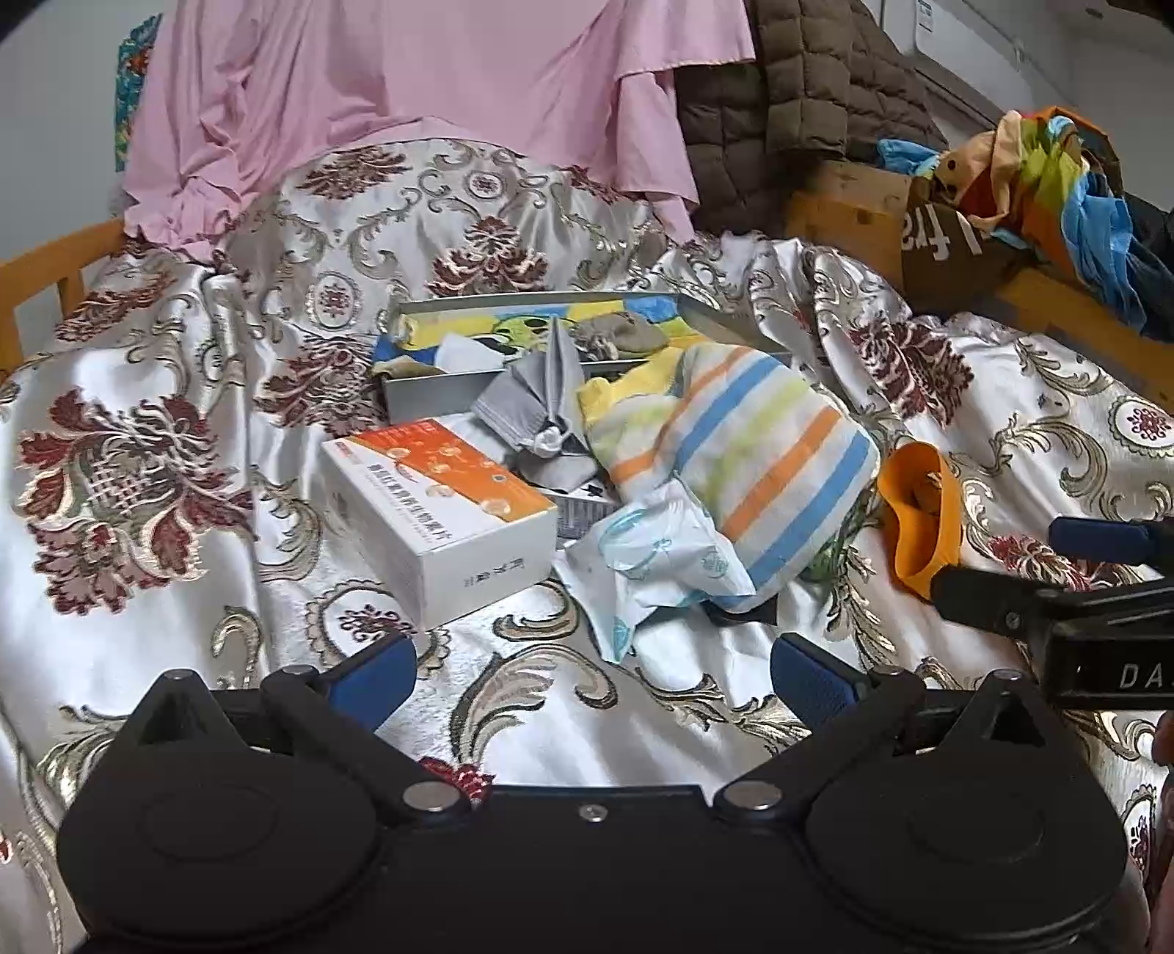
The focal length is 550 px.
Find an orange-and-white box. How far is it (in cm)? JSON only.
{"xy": [441, 514], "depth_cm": 24.1}
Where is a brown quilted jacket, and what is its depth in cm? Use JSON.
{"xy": [800, 89], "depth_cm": 62.3}
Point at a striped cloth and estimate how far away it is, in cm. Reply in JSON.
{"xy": [742, 456], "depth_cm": 26.2}
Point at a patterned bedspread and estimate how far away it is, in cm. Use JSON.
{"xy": [184, 624], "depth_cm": 17.6}
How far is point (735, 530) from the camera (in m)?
0.255
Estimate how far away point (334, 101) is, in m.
0.778
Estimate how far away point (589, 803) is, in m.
0.060
